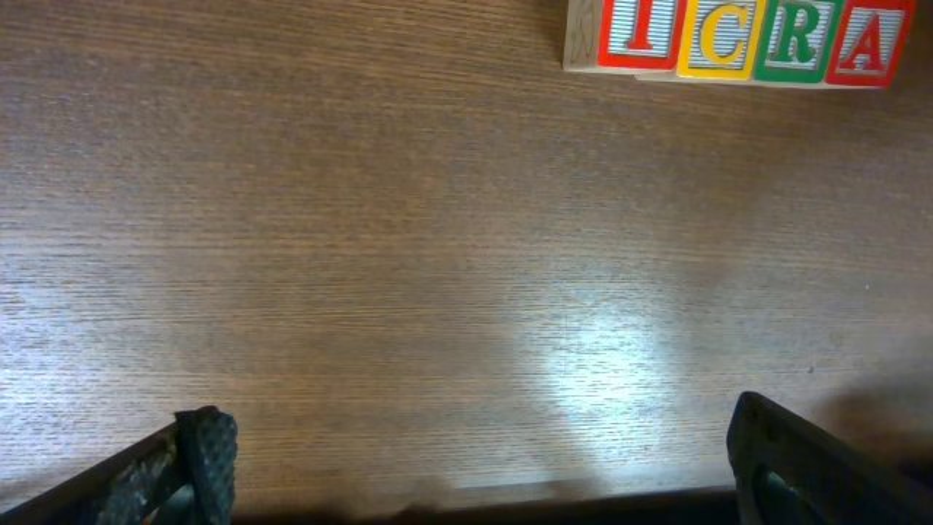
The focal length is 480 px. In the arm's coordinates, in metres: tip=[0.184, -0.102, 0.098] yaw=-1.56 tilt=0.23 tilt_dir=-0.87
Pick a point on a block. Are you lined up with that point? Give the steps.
Block: pixel (720, 21)
Spot straight below the gripper: (417, 262)
Offset right in the picture: about 0.103 m
Offset up in the picture: about 0.092 m
Picture right, in the arm's axes = (cos(yaw), sin(yaw)) = (cos(-1.56), sin(-1.56)) = (0.011, -1.000)
Picture up, in the arm's axes = (-sin(yaw), cos(yaw)) = (1.000, 0.011)
Move = offset right * picture right + offset up * picture up = 0.103 * (0.011, -1.000) + 0.092 * (1.000, 0.011) = (0.093, -0.102) m
Goal = tip + move = (0.184, -0.102) + (0.093, -0.102) = (0.277, -0.204) m
Length of the move = sqrt(0.093^2 + (-0.102)^2) = 0.138 m
Lined up (within 0.02 m)? 0.138 >= 0.02, so no
